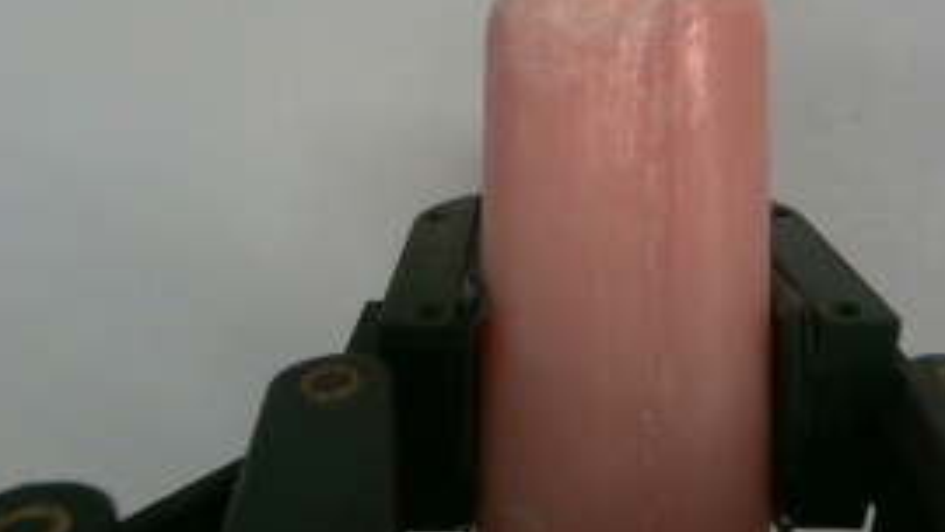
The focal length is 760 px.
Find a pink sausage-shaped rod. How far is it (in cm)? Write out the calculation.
Position in the image: (624, 397)
Edges: (491, 288), (768, 288)
Size in pixels = 768 - 491 = 277 px
Real size ~ 2.9 cm
Distance = focal length * real size / size in pixels = 760 * 2.9 / 277 = 8.0 cm
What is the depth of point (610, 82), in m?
0.07
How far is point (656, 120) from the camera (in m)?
0.07
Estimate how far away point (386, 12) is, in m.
0.17
